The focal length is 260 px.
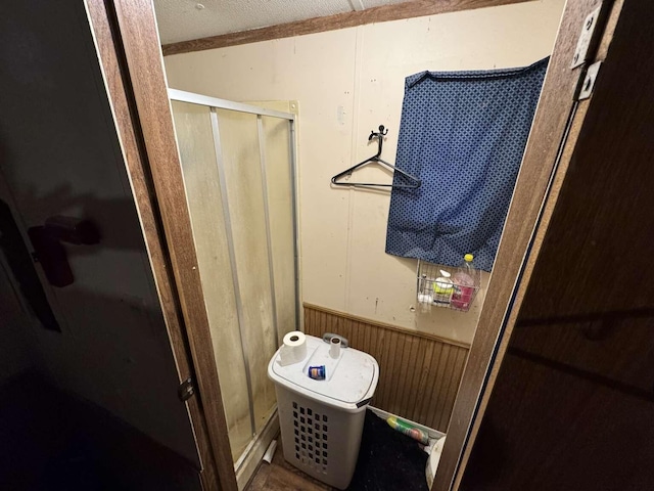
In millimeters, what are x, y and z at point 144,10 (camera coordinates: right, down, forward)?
(-314, -404, 445)

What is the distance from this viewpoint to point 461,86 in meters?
1.06

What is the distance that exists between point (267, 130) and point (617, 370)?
1.36 meters

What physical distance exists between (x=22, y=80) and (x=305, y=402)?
1.35 m

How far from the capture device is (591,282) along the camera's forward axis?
0.33 m

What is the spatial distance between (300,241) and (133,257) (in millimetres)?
1090

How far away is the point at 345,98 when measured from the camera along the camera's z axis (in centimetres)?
125

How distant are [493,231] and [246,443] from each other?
5.47 ft

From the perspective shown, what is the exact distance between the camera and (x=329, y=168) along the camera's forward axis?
1.39 m

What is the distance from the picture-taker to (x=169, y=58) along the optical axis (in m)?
1.54

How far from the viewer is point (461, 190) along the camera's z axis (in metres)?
1.16

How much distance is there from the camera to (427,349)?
1451 millimetres

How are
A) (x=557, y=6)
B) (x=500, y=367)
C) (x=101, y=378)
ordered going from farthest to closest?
1. (x=557, y=6)
2. (x=101, y=378)
3. (x=500, y=367)

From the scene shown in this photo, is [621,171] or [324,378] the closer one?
[621,171]

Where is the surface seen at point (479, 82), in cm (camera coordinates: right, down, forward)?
(61, -65, 103)

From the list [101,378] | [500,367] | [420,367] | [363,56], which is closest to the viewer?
[500,367]

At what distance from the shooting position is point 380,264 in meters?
1.43

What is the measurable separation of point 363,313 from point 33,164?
1431mm

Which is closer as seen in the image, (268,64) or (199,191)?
(199,191)

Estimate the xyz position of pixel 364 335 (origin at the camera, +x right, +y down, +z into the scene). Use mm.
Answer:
(230, 551, 1593)

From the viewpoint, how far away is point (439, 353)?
4.69ft

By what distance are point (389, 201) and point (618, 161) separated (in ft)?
3.42

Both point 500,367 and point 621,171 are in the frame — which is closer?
point 621,171
